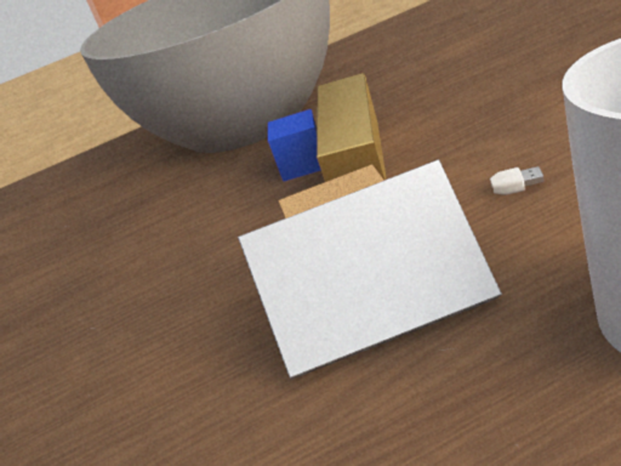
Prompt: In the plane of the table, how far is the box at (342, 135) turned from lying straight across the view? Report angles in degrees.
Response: 89

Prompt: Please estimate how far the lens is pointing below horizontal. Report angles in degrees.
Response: 31

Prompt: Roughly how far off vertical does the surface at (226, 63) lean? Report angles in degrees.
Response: 7

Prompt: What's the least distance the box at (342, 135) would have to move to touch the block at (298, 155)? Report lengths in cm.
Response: 0.4

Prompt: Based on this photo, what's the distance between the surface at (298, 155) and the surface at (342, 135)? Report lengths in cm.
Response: 6.3

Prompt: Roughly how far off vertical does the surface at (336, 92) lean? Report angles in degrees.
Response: 90

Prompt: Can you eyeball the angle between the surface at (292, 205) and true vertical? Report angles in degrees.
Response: 90

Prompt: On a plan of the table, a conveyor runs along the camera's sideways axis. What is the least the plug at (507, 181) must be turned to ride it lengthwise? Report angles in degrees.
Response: 2

